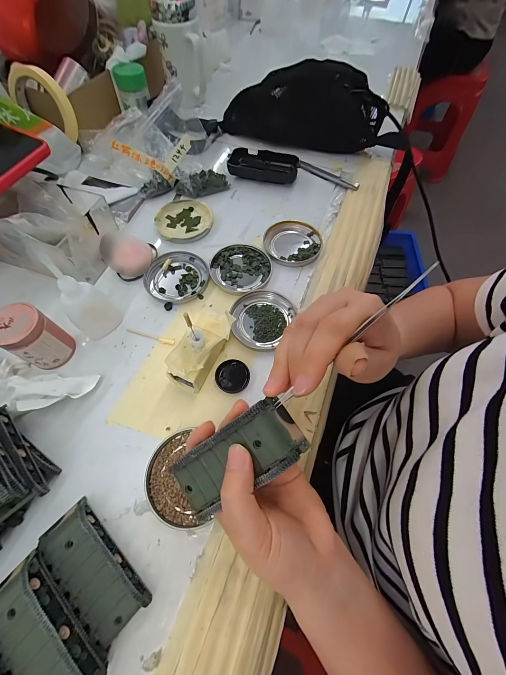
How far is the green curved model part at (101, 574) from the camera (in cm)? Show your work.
Endpoints: (53, 525), (124, 627)
Actual size ≈ 9.6 cm
Apparent size = √((124 - 53)² + (627 - 525)²) = 124 px
Focal length ≈ 280 px
Depth = focal length · actual size / apparent size = 280 · 9.6 / 124 = 21.7 cm
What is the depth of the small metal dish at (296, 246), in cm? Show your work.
Endpoints: (262, 243), (322, 243)
Actual size ≈ 8.3 cm
Apparent size = 322 - 262 = 60 px
Depth = focal length · actual size / apparent size = 280 · 8.3 / 60 = 38.7 cm
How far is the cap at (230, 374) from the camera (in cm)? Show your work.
Endpoints: (214, 376), (250, 376)
Actual size ≈ 3.8 cm
Apparent size = 250 - 214 = 36 px
Depth = focal length · actual size / apparent size = 280 · 3.8 / 36 = 29.6 cm
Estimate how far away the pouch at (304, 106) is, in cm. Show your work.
Endpoints: (232, 99), (383, 121)
Actual size ≈ 25.9 cm
Apparent size = √((383 - 232)² + (121 - 99)²) = 153 px
Depth = focal length · actual size / apparent size = 280 · 25.9 / 153 = 47.4 cm
